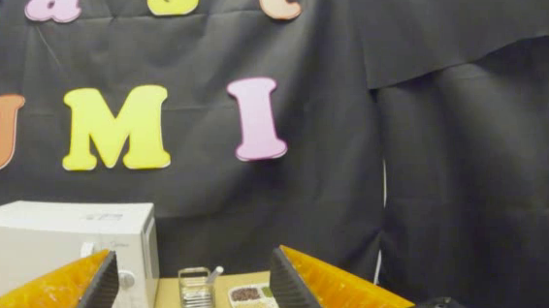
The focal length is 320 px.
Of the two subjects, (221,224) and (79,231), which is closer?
(79,231)

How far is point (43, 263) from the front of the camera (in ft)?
1.416

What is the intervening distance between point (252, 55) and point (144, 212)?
673 mm

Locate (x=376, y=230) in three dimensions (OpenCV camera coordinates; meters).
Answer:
(0.398, 0.317, 1.094)

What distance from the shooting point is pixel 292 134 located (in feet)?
3.334

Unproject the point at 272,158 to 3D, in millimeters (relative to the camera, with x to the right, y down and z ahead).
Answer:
(-7, 16, 987)

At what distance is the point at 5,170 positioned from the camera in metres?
0.691

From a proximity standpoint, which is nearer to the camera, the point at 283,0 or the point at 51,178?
the point at 51,178

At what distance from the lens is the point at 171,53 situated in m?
0.922

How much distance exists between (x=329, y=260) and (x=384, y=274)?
24.3 centimetres

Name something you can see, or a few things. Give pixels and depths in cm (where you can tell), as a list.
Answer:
- small wire rack (196, 291)
- food (254, 305): 61.8 cm

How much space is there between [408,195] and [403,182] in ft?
0.167

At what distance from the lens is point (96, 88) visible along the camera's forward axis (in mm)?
834

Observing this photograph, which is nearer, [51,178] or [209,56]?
[51,178]

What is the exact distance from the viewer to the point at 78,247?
453 mm

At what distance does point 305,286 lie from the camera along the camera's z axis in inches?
4.61

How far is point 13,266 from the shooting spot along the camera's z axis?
0.408 m

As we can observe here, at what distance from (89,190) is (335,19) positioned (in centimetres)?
110.8
